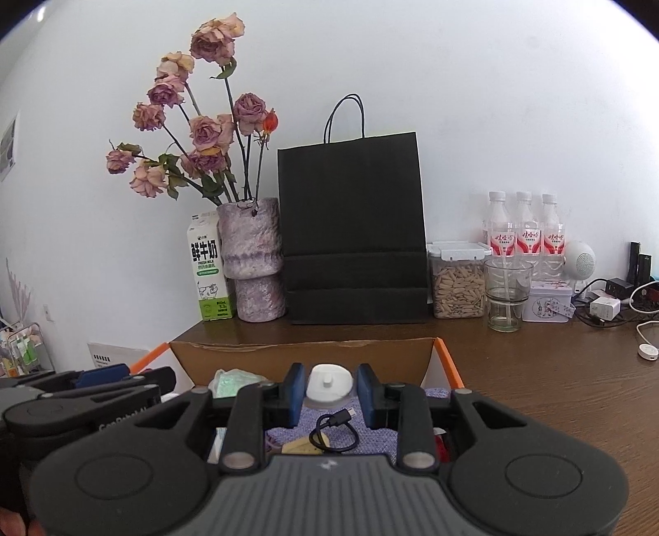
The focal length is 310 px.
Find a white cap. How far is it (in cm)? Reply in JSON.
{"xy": [330, 382], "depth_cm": 12.8}
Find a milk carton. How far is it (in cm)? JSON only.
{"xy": [216, 298], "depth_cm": 64.8}
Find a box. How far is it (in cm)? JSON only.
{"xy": [545, 295], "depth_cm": 44.9}
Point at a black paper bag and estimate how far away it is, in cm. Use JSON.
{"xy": [353, 233], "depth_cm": 52.8}
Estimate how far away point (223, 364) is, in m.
0.358
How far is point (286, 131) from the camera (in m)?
0.597
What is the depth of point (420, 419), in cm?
7.3
